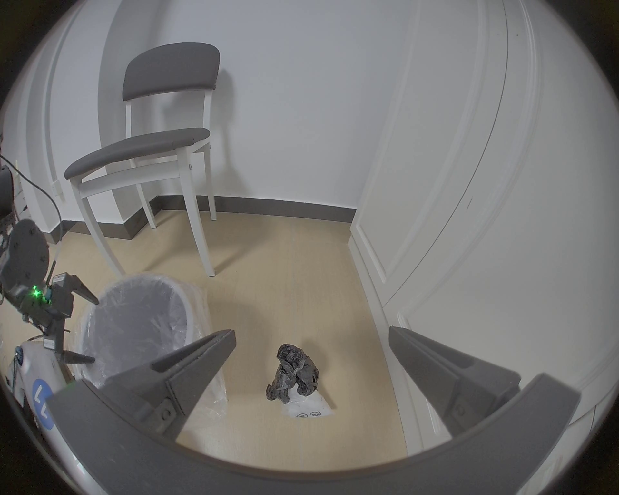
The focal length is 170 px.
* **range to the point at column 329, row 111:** 58.4 cm.
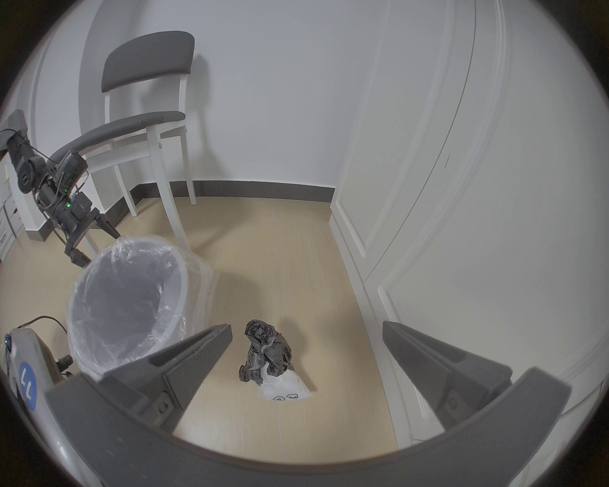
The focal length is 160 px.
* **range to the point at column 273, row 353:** 21.3 cm.
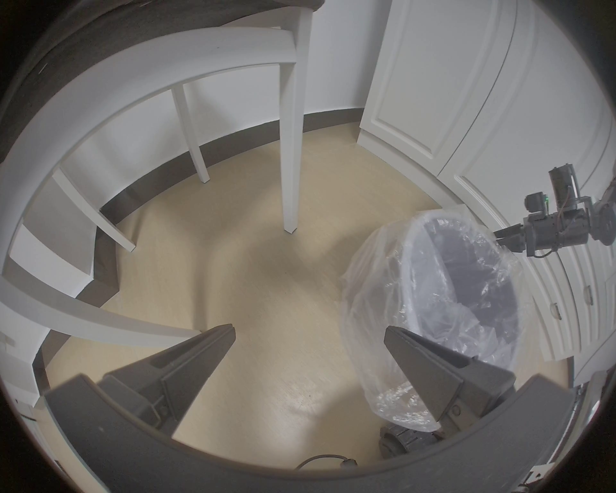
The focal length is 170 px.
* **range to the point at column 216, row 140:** 48.7 cm.
